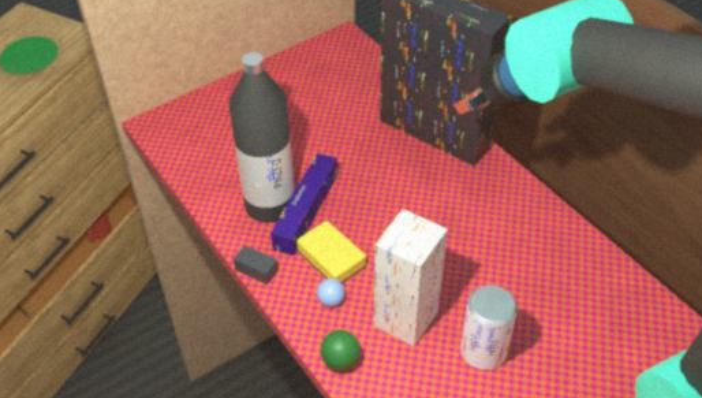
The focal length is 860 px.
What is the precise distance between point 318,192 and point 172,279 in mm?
700

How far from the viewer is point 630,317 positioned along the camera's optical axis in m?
1.31

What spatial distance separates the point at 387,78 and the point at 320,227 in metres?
0.31

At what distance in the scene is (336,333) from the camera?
122.4 cm

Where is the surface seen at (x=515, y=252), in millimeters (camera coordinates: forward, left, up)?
(1392, -262, -85)

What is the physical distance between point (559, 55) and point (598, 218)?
35.80 inches

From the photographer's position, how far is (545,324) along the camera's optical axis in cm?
129.9

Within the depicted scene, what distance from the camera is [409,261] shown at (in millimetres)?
1139

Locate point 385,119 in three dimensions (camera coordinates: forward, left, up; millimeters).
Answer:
(1590, -63, 145)

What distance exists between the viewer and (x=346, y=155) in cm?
154.5

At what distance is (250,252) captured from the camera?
4.458 feet

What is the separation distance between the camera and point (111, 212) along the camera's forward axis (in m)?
2.50

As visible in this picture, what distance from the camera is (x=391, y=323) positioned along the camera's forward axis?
126.6 cm

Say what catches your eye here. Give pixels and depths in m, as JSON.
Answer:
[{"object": "box", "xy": [409, 276], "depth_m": 1.162}, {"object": "sponge", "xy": [331, 253], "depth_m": 1.354}, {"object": "ball", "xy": [340, 350], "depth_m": 1.207}, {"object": "bottle", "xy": [261, 141], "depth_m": 1.299}]
